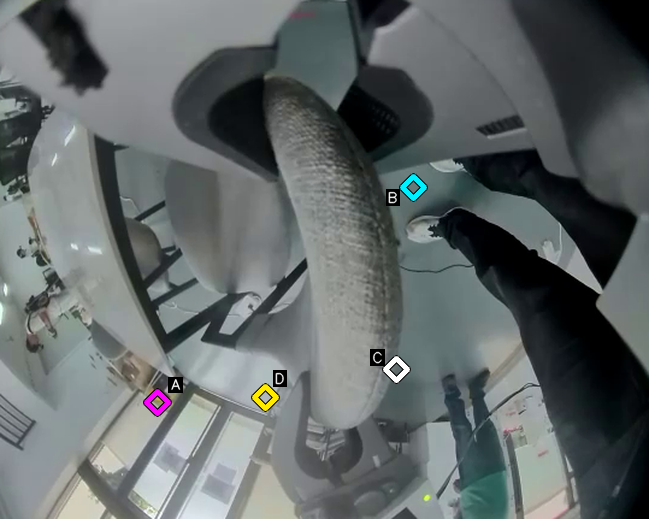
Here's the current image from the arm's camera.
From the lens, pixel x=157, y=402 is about 1.73 metres away.
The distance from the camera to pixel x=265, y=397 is 1.88 metres.
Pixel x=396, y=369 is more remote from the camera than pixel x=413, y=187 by 0.48 metres.
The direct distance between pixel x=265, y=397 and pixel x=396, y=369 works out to 1.74 metres.
